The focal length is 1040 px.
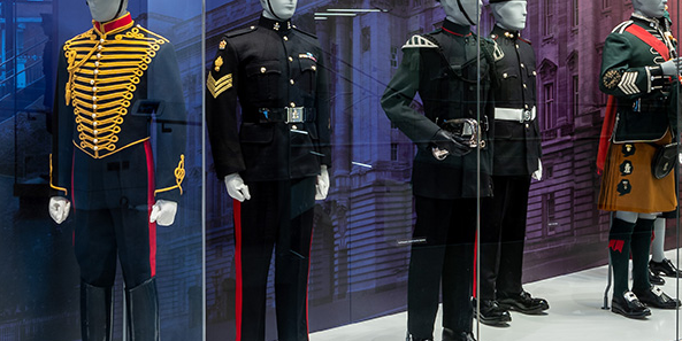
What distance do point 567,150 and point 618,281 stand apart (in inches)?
25.0

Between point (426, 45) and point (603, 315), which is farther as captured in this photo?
point (603, 315)

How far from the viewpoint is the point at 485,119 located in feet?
12.9

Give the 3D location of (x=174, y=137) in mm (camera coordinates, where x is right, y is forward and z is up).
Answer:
(-525, 3324, 105)

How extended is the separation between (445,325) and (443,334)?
0.12 feet

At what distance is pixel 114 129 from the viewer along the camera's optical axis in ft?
11.1

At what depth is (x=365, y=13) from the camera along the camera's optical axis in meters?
3.59

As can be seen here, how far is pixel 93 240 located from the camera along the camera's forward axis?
3502 millimetres

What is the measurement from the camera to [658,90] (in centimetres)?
456

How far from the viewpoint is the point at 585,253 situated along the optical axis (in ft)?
14.8

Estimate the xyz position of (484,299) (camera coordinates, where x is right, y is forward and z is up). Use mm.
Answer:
(554, 3967, -496)

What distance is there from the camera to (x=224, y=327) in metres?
3.45

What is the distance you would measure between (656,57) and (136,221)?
2.43m

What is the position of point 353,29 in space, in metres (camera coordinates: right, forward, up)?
(0.04, 3.57, 0.48)

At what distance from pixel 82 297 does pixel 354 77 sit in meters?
1.19

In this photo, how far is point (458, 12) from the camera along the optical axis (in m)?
3.81

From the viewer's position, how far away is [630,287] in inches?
178

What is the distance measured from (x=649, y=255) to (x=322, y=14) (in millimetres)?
2026

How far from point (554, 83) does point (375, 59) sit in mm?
1025

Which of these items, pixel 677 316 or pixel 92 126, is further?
pixel 677 316

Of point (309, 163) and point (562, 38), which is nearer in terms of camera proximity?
point (309, 163)
